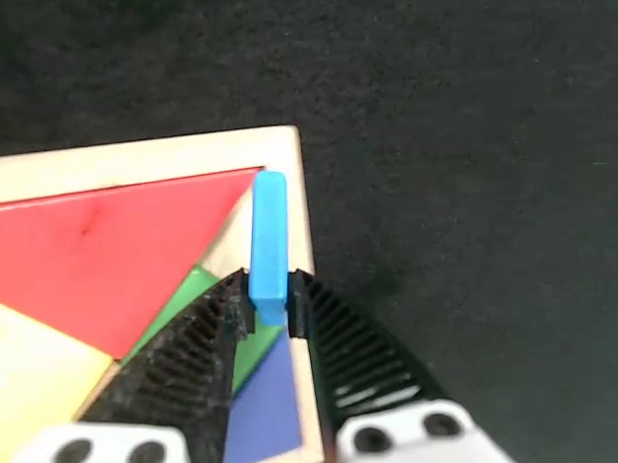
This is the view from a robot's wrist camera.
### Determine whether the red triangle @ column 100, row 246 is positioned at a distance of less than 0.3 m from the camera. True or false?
true

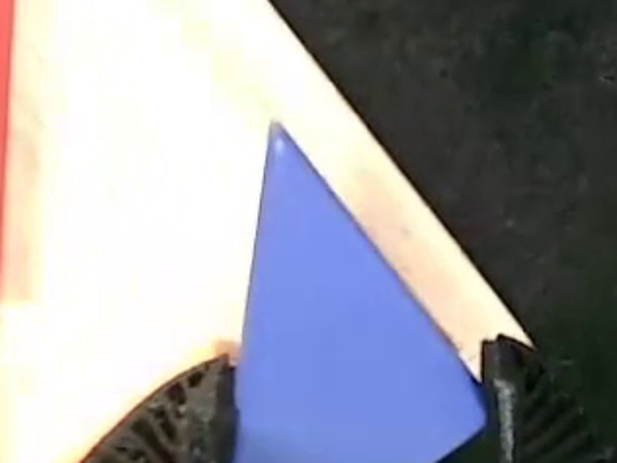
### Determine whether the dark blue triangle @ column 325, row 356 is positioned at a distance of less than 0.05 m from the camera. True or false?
false

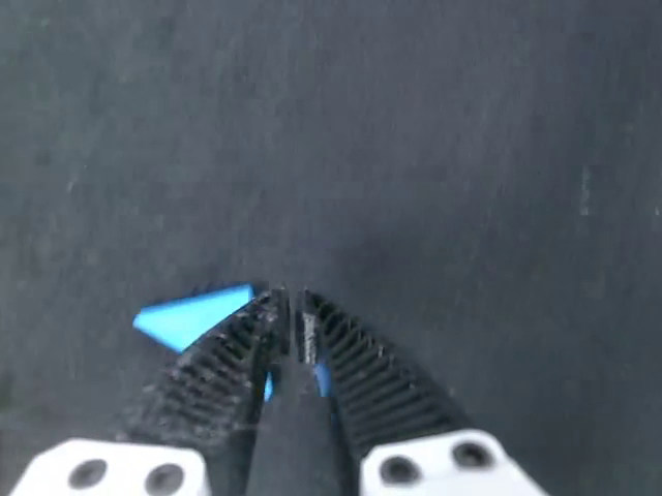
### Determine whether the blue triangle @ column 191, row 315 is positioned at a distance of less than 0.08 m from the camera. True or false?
false

